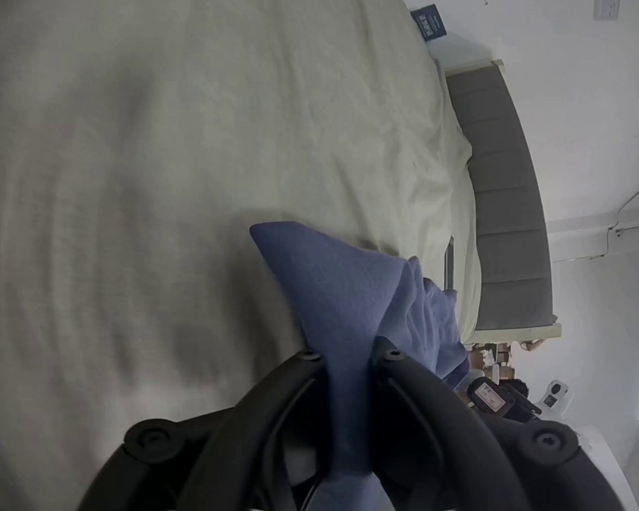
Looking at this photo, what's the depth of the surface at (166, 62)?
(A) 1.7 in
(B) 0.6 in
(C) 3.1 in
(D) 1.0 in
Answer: C
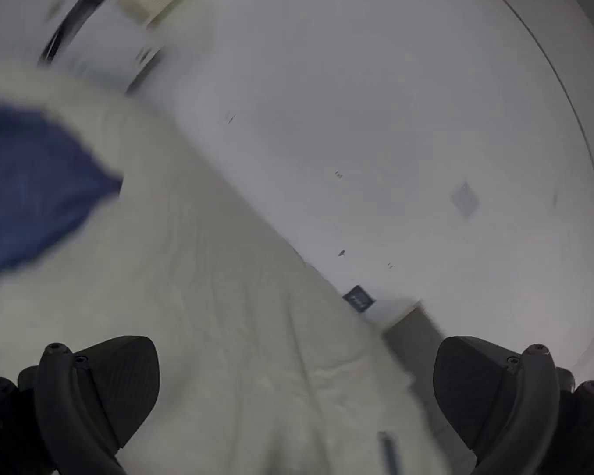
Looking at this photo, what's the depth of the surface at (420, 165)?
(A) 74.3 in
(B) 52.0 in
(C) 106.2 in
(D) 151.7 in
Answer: B
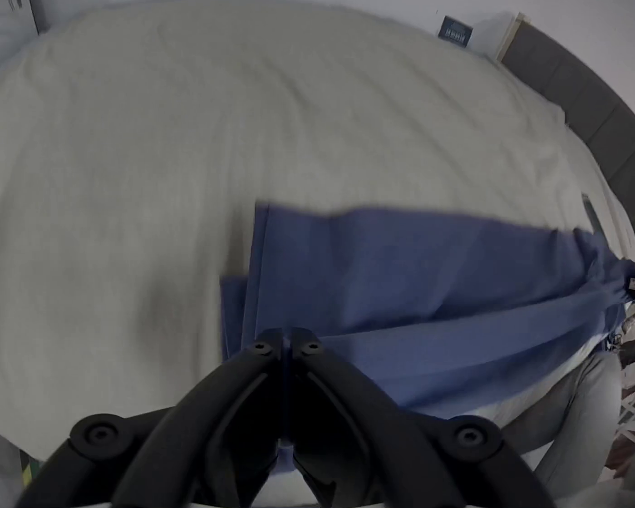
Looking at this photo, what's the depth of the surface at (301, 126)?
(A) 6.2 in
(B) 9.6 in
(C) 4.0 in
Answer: B
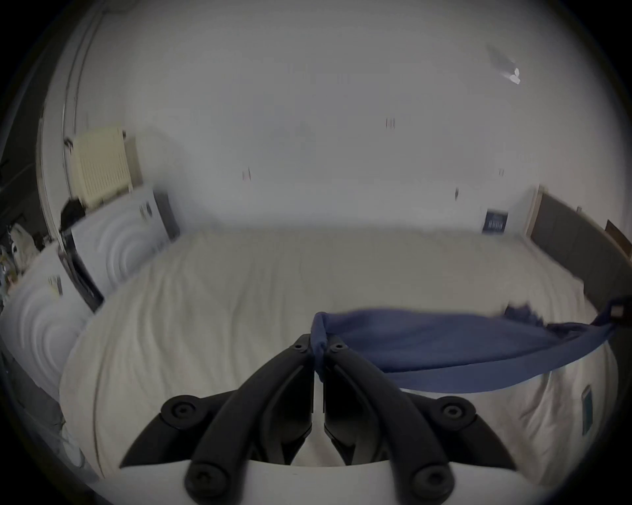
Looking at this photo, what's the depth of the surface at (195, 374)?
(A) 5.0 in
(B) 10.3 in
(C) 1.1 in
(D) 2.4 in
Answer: B
